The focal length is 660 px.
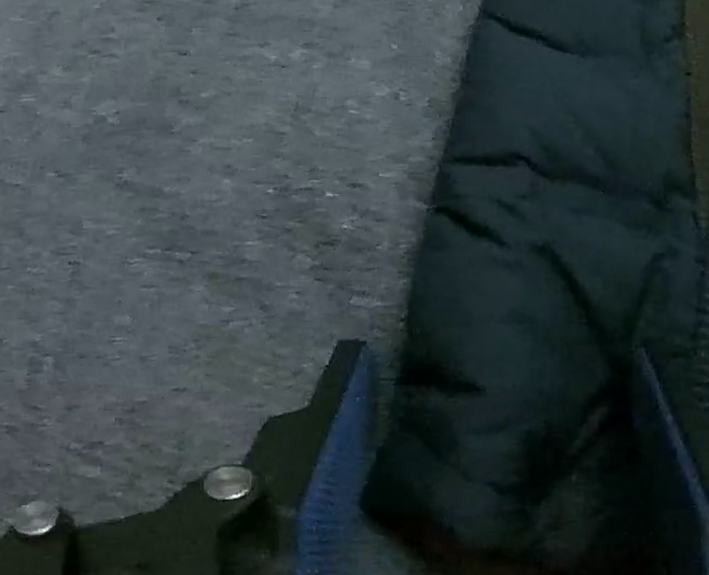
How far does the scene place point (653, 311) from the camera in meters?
0.11

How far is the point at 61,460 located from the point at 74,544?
0.04 metres

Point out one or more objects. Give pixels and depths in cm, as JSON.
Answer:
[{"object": "gray bed", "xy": [69, 41], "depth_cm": 13.8}]

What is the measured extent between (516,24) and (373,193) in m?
0.05

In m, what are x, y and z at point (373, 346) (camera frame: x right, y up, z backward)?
(0.003, -0.011, -0.124)

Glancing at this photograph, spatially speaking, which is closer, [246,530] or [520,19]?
[246,530]

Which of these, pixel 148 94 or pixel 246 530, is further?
pixel 148 94

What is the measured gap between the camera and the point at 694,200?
12.2 cm

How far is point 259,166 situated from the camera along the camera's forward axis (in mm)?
131

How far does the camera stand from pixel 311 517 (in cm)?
8.1

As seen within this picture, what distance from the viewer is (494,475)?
109 mm

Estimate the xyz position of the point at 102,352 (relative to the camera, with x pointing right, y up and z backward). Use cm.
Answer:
(-4.9, -1.4, -12.1)

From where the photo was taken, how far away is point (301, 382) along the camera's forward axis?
12.2cm

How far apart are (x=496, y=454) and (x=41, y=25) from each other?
138 mm

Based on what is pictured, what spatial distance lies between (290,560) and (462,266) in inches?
2.54

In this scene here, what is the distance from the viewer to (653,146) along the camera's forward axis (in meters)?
0.13

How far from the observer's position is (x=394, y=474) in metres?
0.11

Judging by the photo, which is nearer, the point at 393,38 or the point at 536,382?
the point at 536,382
